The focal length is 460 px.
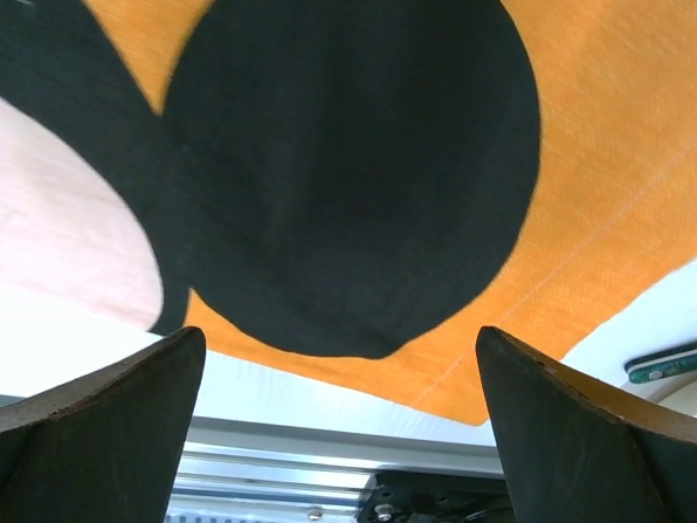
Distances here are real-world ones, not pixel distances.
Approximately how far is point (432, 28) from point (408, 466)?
0.860ft

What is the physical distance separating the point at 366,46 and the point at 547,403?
0.341ft

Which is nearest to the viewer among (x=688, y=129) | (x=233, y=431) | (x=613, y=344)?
(x=688, y=129)

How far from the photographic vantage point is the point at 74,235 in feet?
0.559

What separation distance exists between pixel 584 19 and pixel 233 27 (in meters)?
0.096

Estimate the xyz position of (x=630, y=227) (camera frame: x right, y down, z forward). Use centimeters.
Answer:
(10.7, -1.3, 17.3)

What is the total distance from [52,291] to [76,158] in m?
0.069

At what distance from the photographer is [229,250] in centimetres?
17.6

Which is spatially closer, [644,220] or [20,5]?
[20,5]

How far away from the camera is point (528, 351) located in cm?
11.6

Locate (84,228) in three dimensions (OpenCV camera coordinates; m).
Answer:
(-0.097, -0.012, 0.168)

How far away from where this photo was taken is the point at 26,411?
79 mm

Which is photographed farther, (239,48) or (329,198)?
(329,198)

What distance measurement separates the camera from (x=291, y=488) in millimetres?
316

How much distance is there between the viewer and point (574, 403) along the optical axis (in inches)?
3.37

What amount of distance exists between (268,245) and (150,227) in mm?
43

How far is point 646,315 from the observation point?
207 millimetres

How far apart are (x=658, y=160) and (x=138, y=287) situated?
0.200m

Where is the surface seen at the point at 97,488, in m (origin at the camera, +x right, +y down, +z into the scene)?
(-0.047, 0.043, 0.084)

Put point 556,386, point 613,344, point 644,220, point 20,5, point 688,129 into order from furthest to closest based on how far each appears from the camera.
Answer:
point 613,344, point 644,220, point 688,129, point 20,5, point 556,386

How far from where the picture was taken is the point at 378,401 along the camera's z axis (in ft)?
0.821

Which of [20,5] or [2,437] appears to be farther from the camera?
[20,5]

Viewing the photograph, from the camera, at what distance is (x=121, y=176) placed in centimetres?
15.5
